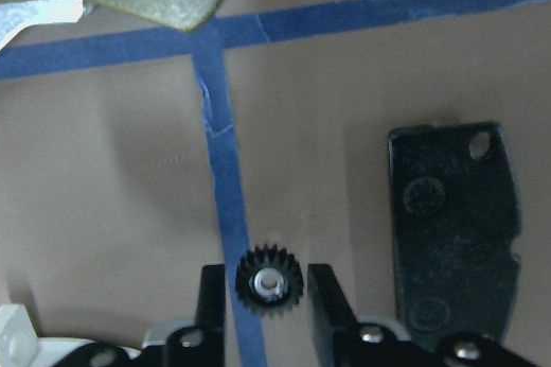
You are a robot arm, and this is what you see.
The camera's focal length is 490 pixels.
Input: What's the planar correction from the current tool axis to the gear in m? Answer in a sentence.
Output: Go 0.002 m right and 0.003 m up.
